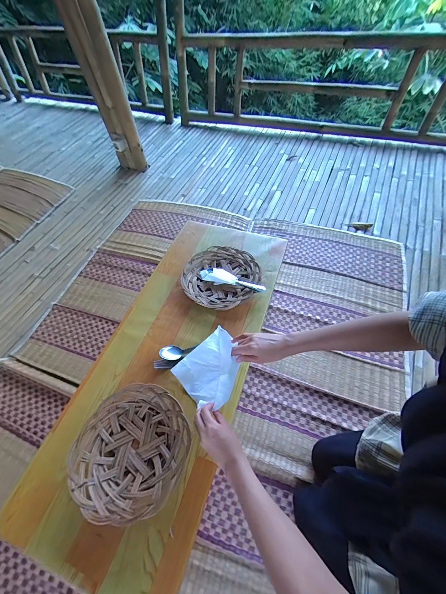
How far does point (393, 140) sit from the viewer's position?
60.54 inches

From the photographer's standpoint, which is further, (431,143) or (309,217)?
(431,143)

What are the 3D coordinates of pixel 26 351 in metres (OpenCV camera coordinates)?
(-0.812, 0.226, 1.004)

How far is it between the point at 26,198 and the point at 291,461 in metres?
2.094

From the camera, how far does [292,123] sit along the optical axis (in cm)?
168.2

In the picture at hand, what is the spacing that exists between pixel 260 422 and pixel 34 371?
87.8 cm

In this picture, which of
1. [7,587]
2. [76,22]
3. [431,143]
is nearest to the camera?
[7,587]

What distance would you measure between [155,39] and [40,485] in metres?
2.690

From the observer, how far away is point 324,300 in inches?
40.67

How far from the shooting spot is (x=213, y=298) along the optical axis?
716 millimetres

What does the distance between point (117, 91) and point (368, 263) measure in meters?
1.614

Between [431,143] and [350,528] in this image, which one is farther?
[431,143]

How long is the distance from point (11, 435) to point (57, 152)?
6.593 feet

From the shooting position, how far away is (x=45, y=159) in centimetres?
182.8

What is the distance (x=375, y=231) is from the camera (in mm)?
1205

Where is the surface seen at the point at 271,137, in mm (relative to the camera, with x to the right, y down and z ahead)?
(349, -1159, 1764)

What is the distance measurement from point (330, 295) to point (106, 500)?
979mm

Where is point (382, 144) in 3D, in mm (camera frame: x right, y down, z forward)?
(1003, -958, 1526)

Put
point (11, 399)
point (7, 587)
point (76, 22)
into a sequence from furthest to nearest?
point (76, 22)
point (11, 399)
point (7, 587)

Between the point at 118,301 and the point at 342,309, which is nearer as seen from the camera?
the point at 342,309

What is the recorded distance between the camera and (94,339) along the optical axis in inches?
40.14

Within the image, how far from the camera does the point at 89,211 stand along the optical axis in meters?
1.497

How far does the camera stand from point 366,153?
152.6cm
